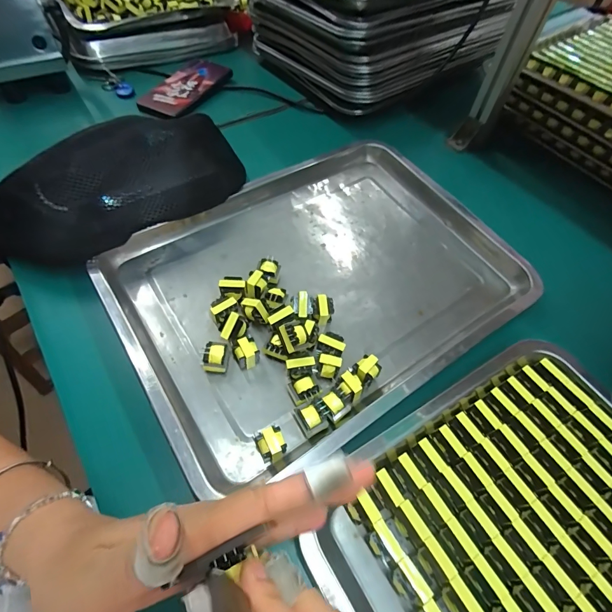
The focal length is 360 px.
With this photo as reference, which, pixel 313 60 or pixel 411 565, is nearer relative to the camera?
pixel 411 565

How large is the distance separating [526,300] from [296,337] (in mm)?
245

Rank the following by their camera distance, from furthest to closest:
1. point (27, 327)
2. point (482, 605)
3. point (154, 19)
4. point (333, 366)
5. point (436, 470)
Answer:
point (27, 327), point (154, 19), point (333, 366), point (436, 470), point (482, 605)

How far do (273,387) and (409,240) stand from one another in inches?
9.53

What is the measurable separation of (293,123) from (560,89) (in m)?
0.37

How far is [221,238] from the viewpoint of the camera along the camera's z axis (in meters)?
0.40

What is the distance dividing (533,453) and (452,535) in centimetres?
9.3

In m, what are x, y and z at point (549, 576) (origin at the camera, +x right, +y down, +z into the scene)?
(0.157, 0.174, 0.231)

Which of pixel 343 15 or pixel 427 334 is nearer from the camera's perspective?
pixel 427 334

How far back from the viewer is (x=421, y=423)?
28.6 centimetres

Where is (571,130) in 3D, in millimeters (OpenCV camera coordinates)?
(370, -244, 500)

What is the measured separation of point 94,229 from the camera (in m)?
0.34

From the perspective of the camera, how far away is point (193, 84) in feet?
1.88

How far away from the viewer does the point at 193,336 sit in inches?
13.09

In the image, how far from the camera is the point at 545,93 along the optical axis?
50.2 cm

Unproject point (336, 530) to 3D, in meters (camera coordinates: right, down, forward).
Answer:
(0.021, 0.156, 0.249)

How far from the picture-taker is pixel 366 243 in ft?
1.37

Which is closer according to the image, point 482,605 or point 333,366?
point 482,605

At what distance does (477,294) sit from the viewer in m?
0.38

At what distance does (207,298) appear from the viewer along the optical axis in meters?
0.36

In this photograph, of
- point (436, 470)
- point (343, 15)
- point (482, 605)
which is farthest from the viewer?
point (343, 15)

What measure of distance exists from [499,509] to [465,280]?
223 mm

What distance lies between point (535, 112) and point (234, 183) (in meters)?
0.46
